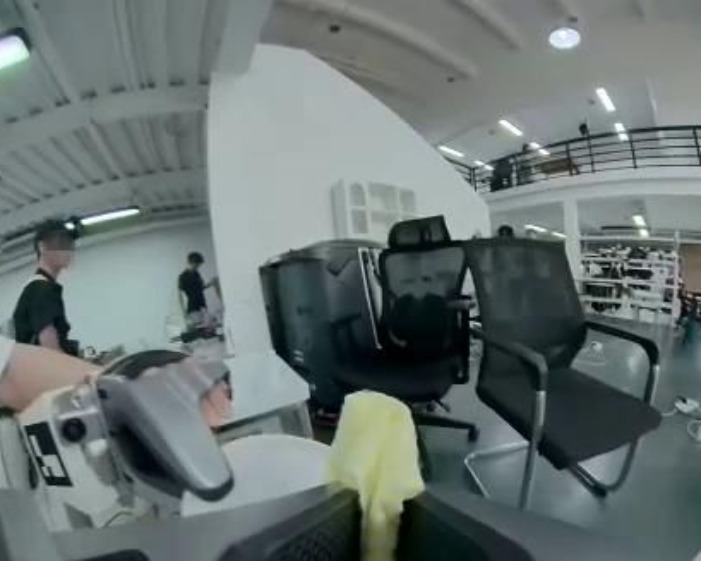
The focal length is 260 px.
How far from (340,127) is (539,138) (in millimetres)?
4852

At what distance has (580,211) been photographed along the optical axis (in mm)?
4444

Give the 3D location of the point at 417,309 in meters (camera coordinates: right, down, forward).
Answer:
(0.349, 0.146, 1.329)

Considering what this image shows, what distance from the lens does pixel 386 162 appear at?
314.0 centimetres

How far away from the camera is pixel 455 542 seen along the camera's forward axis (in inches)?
1.71

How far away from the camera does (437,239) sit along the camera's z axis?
1.338m

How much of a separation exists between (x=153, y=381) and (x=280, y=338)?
1.546 m

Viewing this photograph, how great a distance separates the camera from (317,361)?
1368 mm

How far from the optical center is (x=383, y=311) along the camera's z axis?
143.8cm

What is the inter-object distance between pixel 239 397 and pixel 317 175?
93.70 inches

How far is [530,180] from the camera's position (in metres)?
4.981

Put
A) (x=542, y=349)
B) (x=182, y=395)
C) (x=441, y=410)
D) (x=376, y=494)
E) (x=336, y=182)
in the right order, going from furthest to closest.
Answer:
1. (x=336, y=182)
2. (x=441, y=410)
3. (x=542, y=349)
4. (x=182, y=395)
5. (x=376, y=494)

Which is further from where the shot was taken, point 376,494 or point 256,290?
point 256,290

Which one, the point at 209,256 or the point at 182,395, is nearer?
the point at 182,395

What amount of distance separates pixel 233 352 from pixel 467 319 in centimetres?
139.9

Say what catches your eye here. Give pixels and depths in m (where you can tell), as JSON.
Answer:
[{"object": "plate", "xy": [261, 469]}, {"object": "cloth", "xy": [374, 462], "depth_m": 0.081}]

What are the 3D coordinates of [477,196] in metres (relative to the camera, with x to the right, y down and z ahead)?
(2.059, -1.498, 4.122)

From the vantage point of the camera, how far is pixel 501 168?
18.163 ft
